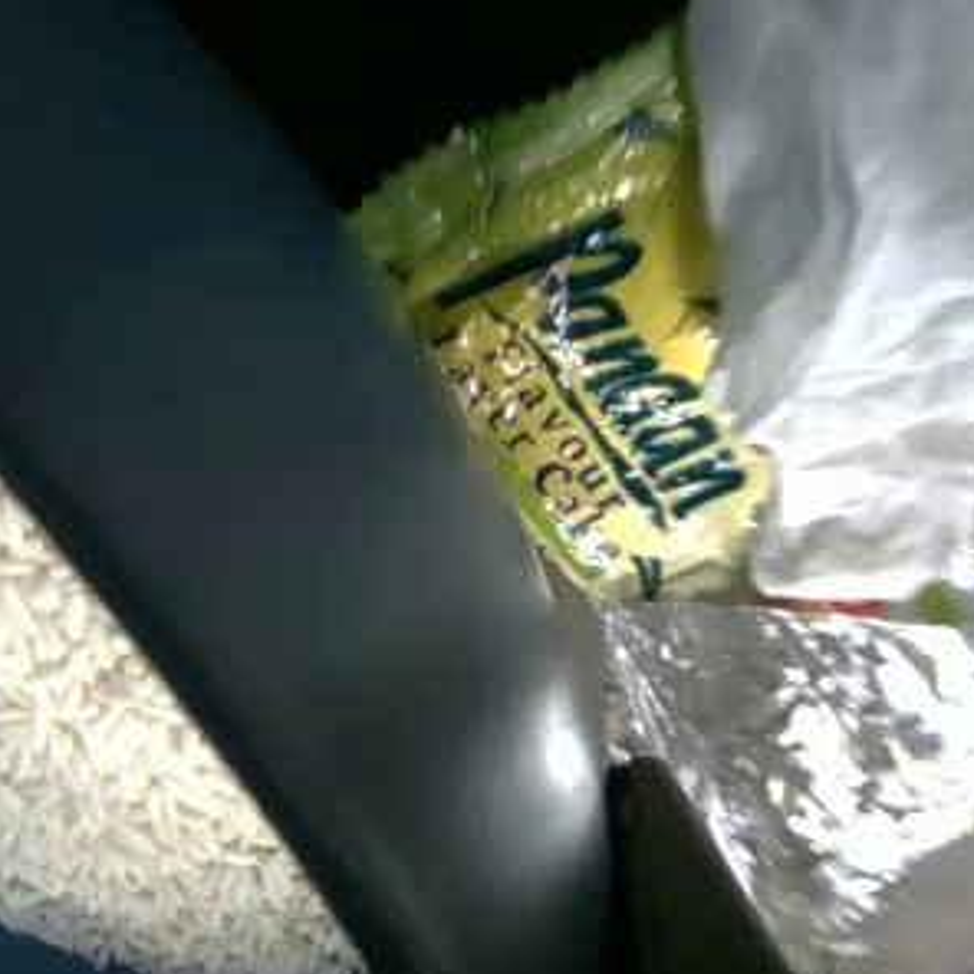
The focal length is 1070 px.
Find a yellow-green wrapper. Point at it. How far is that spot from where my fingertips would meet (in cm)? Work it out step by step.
Where the fingertips would meet: pixel (570, 812), depth ≈ 9.5 cm
Yellow-green wrapper: pixel (541, 231), depth ≈ 12.1 cm
Ahead = object depth − fingertip depth = 12.1 − 9.5 = 2.6 cm
Right of the fingertips ≈ -0.4 cm
Down from the fingertips ≈ -5.6 cm
Distance = √(ahead² + right² + down²) = √(2.6² + (-0.4)² + (-5.6)²) = 6.2 cm
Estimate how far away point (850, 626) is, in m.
0.144
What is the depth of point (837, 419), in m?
0.113
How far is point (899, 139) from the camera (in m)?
0.097
